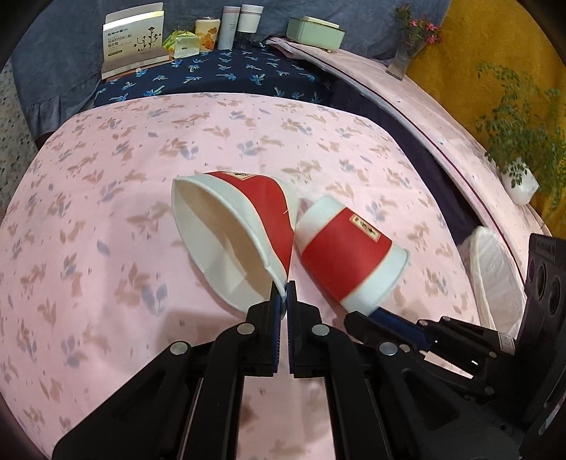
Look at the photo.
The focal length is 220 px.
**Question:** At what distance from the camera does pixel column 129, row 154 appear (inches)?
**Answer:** 7.6

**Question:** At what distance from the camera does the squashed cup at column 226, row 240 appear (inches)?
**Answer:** 5.5

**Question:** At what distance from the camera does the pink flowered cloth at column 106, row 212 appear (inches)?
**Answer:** 6.1

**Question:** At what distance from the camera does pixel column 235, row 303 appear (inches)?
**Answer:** 5.5

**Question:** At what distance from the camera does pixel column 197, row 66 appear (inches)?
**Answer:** 17.3

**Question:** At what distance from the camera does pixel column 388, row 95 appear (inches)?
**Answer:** 16.5

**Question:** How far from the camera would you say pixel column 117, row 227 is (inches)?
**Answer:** 5.9

